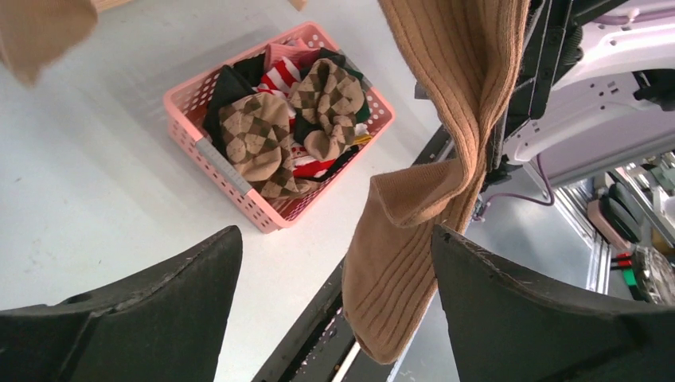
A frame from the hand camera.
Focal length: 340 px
How far is the pink basket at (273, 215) from the end effector fingertips? A rough figure will do. Tell me briefly. Distance is 26 centimeters.
